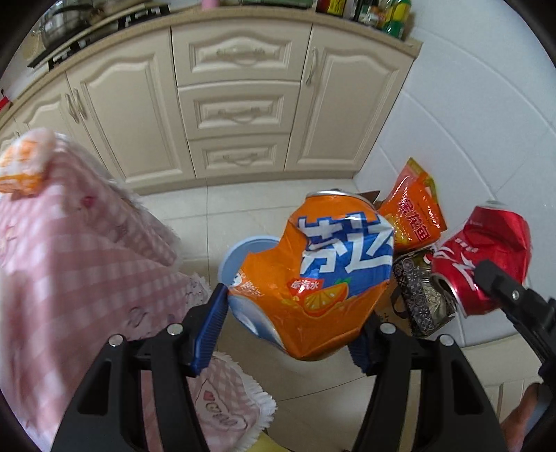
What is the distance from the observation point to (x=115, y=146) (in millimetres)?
608

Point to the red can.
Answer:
(503, 246)

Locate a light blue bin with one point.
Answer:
(240,254)

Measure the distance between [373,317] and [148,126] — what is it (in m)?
0.836

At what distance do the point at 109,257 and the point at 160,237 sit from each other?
8.90 inches

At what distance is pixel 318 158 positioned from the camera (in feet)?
3.070

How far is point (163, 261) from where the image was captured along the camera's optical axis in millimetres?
337

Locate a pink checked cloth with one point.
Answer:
(76, 250)

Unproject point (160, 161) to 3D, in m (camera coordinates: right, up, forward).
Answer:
(-0.496, 0.295, 0.757)

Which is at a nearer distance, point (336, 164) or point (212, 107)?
point (212, 107)

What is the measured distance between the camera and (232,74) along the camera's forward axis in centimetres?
51.6

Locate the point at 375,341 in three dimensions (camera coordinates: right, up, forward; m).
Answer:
(0.038, -0.044, 0.071)

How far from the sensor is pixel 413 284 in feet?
1.767

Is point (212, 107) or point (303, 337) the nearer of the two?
point (303, 337)

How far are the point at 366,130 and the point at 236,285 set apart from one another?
934mm

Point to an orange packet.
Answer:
(24, 163)

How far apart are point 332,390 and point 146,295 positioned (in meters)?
0.756

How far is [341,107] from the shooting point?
27.25 inches

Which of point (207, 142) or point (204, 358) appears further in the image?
point (207, 142)

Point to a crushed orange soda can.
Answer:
(313, 268)

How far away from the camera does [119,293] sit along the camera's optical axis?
0.421 feet

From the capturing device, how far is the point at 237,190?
3.255 feet
